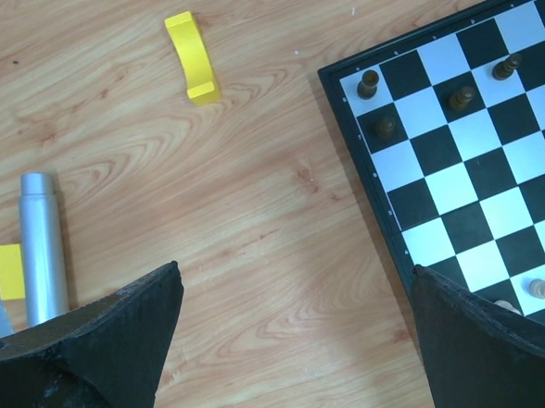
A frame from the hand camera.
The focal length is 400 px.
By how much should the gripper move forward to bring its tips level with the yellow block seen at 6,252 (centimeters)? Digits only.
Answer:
12.7
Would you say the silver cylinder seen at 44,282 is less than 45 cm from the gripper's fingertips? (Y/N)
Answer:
Y
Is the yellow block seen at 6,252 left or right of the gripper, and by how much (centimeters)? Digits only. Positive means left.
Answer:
26.5
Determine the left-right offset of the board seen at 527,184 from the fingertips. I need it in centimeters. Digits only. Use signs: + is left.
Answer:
-19.7
